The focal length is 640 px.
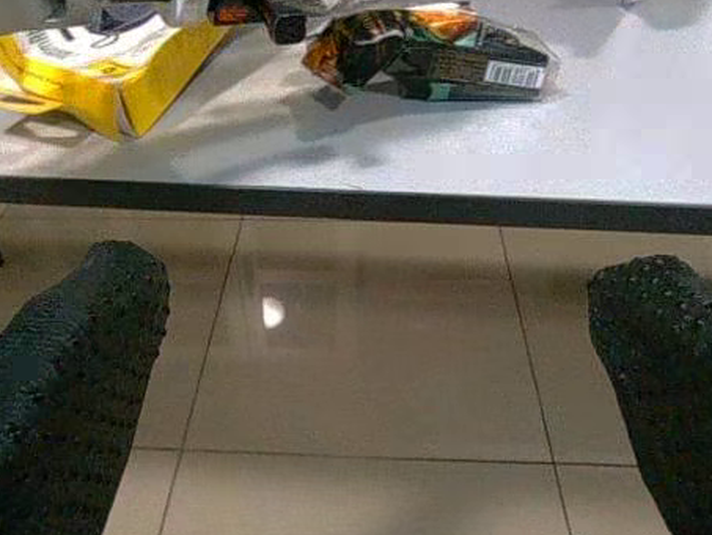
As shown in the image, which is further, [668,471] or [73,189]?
[73,189]

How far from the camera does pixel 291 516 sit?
32.98 inches

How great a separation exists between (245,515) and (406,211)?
0.695 m

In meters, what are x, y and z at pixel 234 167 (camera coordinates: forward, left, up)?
(0.265, 0.051, 0.042)

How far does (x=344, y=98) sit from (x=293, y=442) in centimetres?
68.2

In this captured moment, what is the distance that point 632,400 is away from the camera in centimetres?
9.1

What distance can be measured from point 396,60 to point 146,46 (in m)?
0.121

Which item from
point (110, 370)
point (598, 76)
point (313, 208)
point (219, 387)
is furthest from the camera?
point (219, 387)

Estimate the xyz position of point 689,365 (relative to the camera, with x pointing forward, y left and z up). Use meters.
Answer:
(0.078, -0.040, -0.012)

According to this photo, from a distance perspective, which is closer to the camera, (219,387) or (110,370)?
(110,370)

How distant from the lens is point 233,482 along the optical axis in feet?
2.835

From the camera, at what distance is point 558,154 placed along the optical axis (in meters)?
0.270

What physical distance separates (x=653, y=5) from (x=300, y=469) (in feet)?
2.311

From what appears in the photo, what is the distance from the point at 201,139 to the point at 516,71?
14.9 cm

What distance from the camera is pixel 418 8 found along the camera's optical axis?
0.943 feet

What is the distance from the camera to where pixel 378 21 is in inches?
10.94

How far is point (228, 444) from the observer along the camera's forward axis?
897 mm

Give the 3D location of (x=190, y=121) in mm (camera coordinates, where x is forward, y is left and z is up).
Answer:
(291, 77, 68)

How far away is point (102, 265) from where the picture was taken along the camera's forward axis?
8.9 centimetres

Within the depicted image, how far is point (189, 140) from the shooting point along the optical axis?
0.918 feet

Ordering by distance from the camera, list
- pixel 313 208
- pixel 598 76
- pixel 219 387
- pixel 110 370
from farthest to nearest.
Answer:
pixel 219 387 → pixel 598 76 → pixel 313 208 → pixel 110 370

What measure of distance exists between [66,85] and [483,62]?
0.619 feet

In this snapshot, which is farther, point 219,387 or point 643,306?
point 219,387
